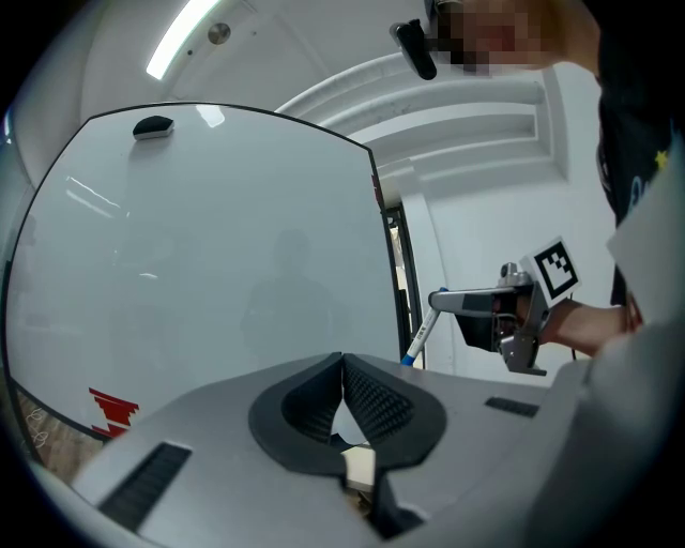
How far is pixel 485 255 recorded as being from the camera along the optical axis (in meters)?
0.576

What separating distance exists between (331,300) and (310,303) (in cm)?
4.5

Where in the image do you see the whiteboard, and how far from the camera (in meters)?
[203, 268], 0.235 meters

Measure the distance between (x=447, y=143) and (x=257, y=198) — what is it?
1123 mm

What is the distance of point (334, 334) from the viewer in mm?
322

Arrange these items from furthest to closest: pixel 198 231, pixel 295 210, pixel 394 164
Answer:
pixel 394 164 → pixel 295 210 → pixel 198 231

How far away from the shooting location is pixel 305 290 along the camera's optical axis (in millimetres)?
317

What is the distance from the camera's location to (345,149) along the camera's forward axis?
1.629 ft

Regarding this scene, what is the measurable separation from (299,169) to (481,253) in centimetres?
78.6

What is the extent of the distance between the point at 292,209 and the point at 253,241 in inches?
4.65

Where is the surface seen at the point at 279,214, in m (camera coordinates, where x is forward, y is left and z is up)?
(0.328, 0.133, 0.127)

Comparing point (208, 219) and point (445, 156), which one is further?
point (445, 156)

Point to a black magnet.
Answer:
(153,126)

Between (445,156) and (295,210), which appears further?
(445,156)

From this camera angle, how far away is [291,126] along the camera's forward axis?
16.11 inches

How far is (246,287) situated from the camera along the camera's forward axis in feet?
0.871

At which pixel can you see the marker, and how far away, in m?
(419, 340), 0.205 m

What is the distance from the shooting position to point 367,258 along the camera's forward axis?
41.3 cm

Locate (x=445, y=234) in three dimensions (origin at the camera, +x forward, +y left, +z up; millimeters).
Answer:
(677, -493, 180)

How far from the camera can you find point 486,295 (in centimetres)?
14.7
